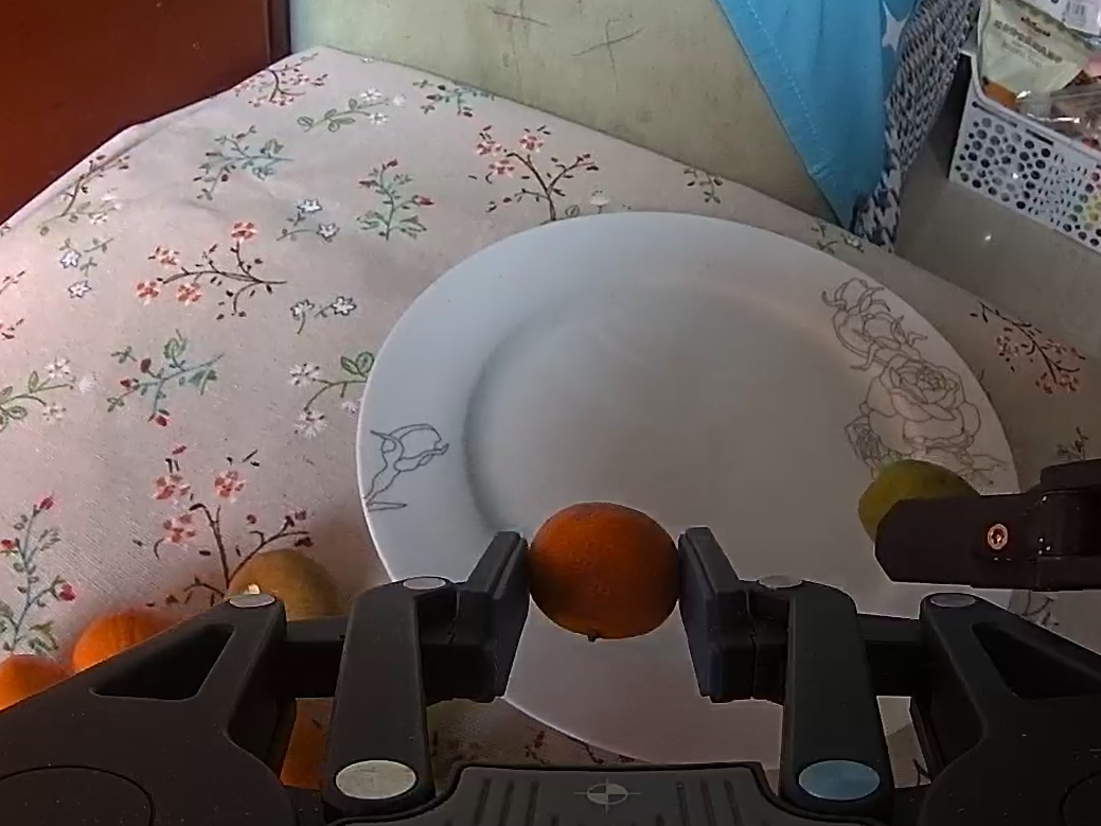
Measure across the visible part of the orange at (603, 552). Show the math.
Real span ≈ 2.5 cm
Endpoints: (603, 503), (603, 637)
Span in the image = 637 − 503 = 134 px
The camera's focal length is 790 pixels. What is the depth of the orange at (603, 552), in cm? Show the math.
Depth = focal length × real span ÷ span in the image = 790 × 2.5 ÷ 134 = 14.7 cm
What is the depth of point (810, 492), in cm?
23.2
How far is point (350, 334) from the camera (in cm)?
25.9
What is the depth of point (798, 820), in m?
0.06
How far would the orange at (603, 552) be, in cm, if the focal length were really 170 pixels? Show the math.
Depth = focal length × real span ÷ span in the image = 170 × 2.5 ÷ 134 = 3.2 cm
